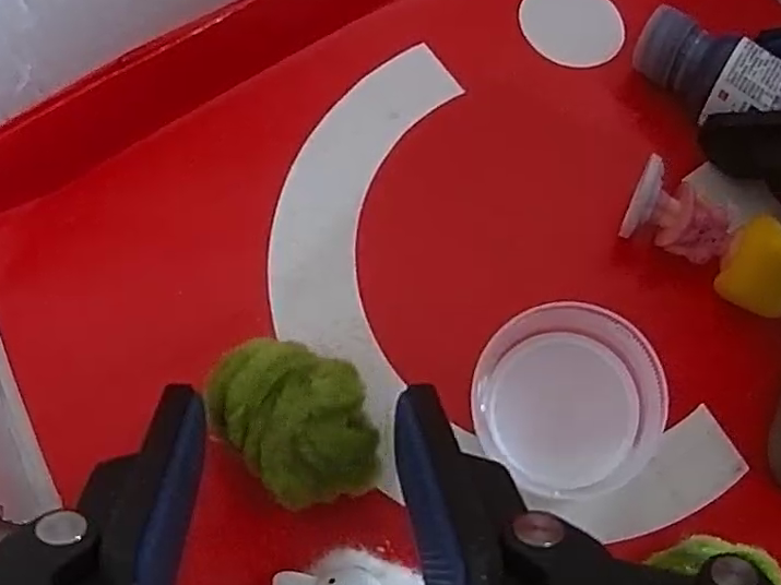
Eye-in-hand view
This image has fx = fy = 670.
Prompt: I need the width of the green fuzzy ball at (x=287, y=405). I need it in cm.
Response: About 2.7 cm

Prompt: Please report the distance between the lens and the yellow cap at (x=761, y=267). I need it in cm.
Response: About 12.4 cm

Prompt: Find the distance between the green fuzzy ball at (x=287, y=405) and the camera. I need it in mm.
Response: About 117 mm

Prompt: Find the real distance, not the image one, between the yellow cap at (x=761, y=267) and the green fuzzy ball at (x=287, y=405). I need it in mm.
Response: About 108 mm

